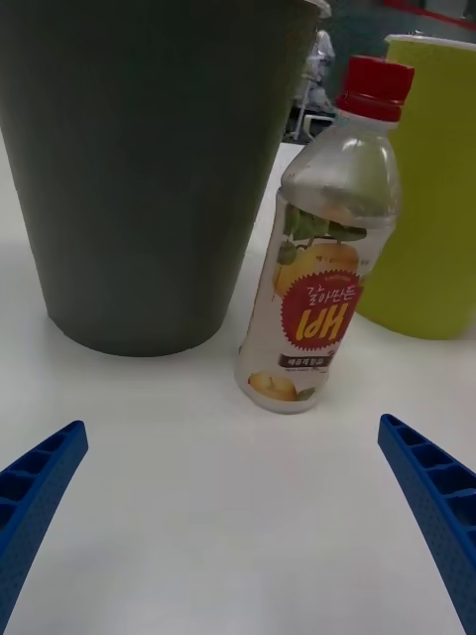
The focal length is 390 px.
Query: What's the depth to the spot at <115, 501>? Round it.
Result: 8 inches
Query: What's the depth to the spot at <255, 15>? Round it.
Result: 7 inches
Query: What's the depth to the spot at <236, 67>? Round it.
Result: 7 inches
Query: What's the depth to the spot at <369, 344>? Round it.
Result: 14 inches
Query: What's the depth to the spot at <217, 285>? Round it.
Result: 11 inches
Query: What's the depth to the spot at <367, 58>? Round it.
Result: 7 inches
